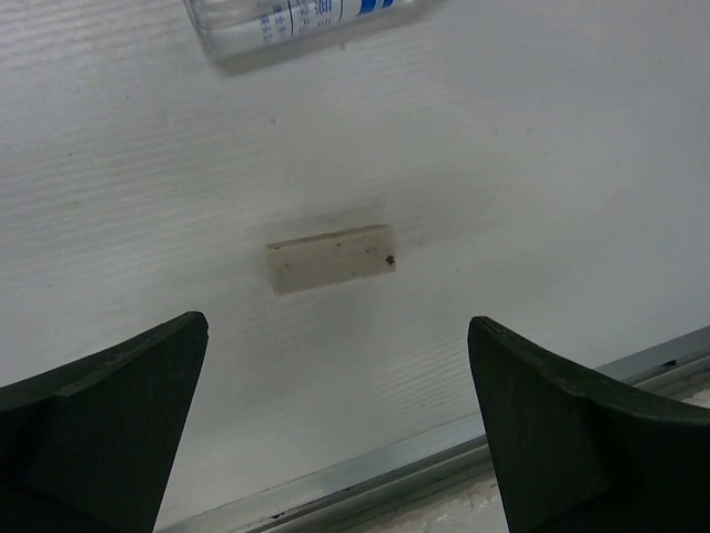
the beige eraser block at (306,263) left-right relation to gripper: left
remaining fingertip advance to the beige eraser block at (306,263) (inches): 1.4
